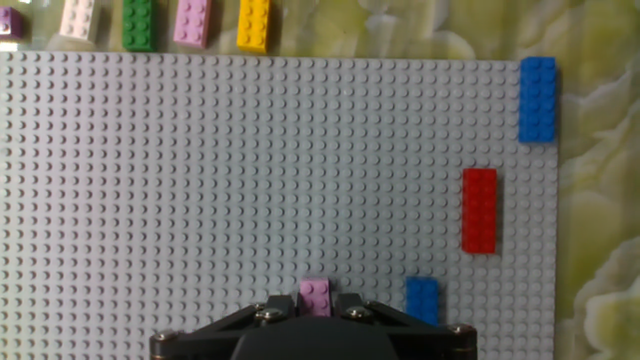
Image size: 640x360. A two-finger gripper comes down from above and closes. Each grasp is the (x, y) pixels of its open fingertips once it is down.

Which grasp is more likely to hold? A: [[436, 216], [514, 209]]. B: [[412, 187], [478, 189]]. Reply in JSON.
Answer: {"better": "A", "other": "finger_hits_object"}

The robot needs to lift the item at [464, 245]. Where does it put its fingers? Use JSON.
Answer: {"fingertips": [[441, 209], [509, 210]]}

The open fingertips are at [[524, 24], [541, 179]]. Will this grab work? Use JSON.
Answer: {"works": true}

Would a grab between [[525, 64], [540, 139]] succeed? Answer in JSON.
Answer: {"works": false, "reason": "too_narrow"}

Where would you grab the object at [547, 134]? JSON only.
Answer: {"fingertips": [[499, 100], [567, 103]]}

